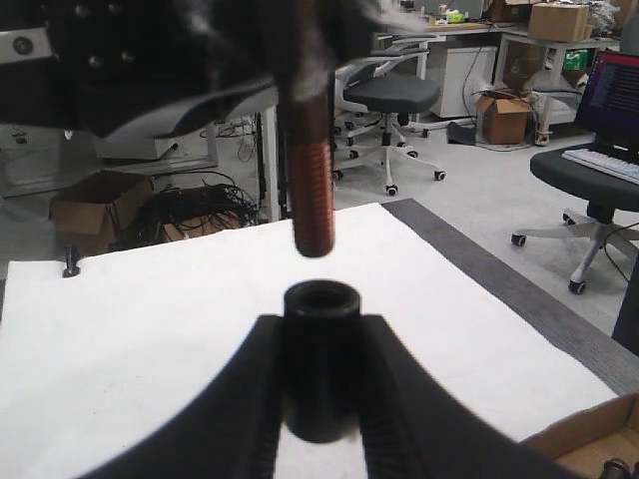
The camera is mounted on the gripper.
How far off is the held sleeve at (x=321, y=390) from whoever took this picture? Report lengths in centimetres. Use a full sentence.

The held sleeve at (x=321, y=390) sits 10.8 centimetres from the camera.

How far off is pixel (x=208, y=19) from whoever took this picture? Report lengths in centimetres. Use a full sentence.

Pixel (x=208, y=19) sits 10.2 centimetres from the camera.

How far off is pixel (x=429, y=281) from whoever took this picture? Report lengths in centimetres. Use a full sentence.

Pixel (x=429, y=281) sits 68.8 centimetres from the camera.

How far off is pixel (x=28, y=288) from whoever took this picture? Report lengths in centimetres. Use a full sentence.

Pixel (x=28, y=288) sits 68.1 centimetres from the camera.

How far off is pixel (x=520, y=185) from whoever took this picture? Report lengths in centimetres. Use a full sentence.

Pixel (x=520, y=185) sits 268.7 centimetres from the camera.

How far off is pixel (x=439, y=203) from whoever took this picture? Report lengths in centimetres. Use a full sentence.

Pixel (x=439, y=203) sits 249.6 centimetres from the camera.

